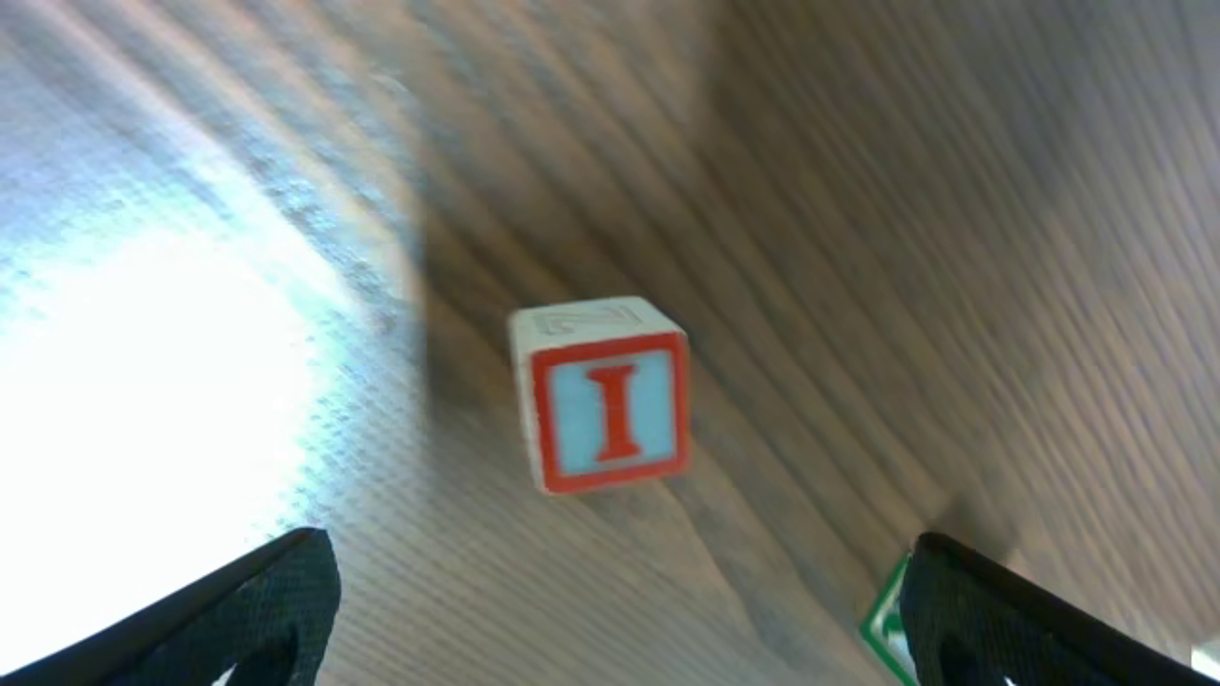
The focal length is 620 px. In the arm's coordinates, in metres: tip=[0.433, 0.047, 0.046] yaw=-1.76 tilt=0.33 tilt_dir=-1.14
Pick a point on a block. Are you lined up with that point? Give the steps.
Block: pixel (599, 349)
Where the gripper would land: (574, 484)
Offset right in the image ~ 0.005 m
Offset up in the image ~ 0.026 m
Image right, in the arm's axes = (cos(yaw), sin(yaw)) = (cos(-1.76), sin(-1.76)) = (-0.188, -0.982)
Image up, in the arm's axes = (-sin(yaw), cos(yaw)) = (0.982, -0.188)
Move = offset right * image right + offset up * image up = 0.005 * (-0.188, -0.982) + 0.026 * (0.982, -0.188) = (0.025, -0.010) m
Target = tip + move = (0.433, 0.047) + (0.025, -0.010) = (0.458, 0.037) m
Length of the move = sqrt(0.025**2 + (-0.010)**2) = 0.027 m
Lined up (within 0.02 m)? 0.027 >= 0.02, so no
